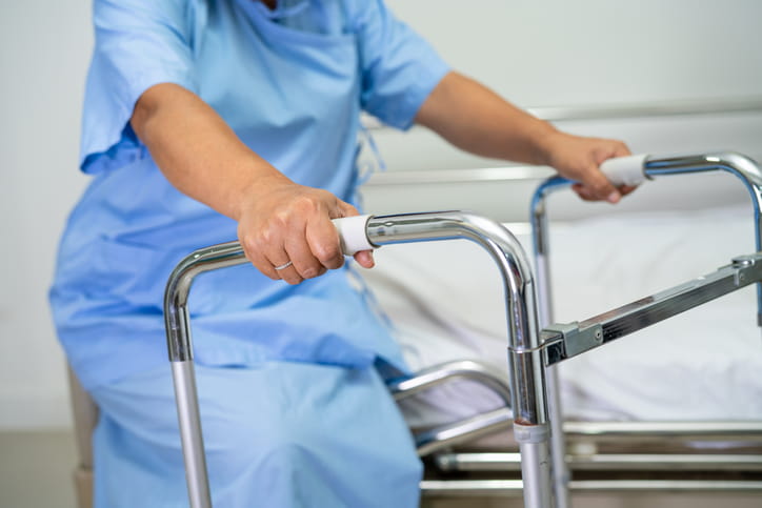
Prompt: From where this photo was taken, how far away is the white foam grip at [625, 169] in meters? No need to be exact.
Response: approx. 1.3 m

